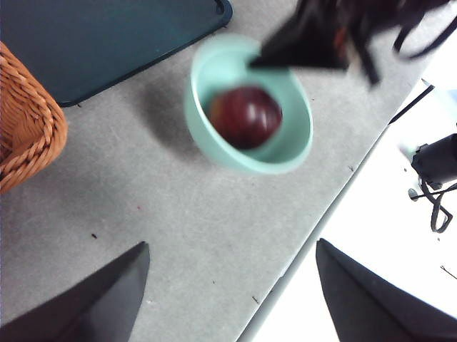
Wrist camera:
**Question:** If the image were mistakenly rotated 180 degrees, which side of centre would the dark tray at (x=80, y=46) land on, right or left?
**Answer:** right

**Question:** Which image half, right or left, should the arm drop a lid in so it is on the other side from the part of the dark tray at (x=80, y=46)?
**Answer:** right

